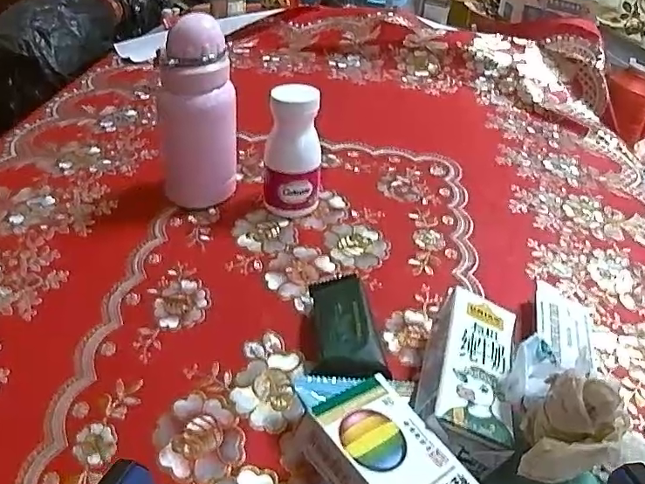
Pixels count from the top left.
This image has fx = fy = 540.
the rainbow circle measured width: 3.2 centimeters.
the rainbow circle depth estimate: 24.2 centimeters.
